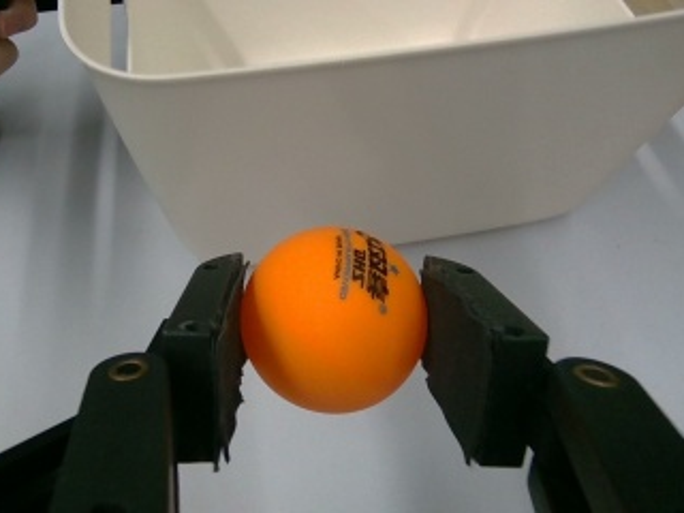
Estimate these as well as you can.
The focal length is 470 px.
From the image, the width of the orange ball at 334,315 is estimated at 32 millimetres.
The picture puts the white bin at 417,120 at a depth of 167 millimetres.
